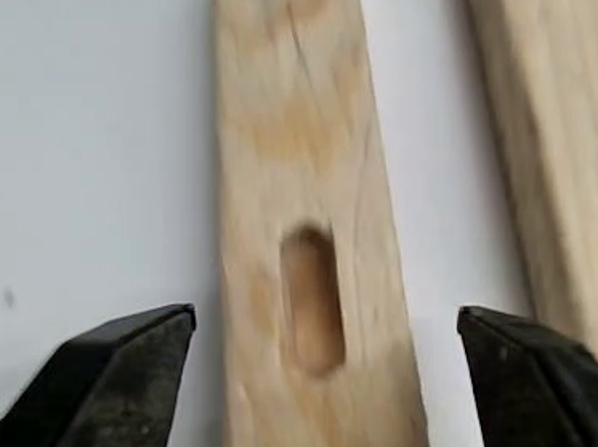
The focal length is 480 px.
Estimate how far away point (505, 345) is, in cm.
7.4
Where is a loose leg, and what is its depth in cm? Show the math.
Pixel: (297, 159)
Endpoints: (221, 286), (400, 258)
Size in the image = √((400 - 221)² + (286 - 258)²) = 181 px
Physical size ≈ 3.6 cm
Distance from the camera = focal length · physical size / size in the image = 480 · 3.6 / 181 = 9.5 cm
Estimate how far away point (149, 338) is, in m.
0.080
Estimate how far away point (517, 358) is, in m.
0.071
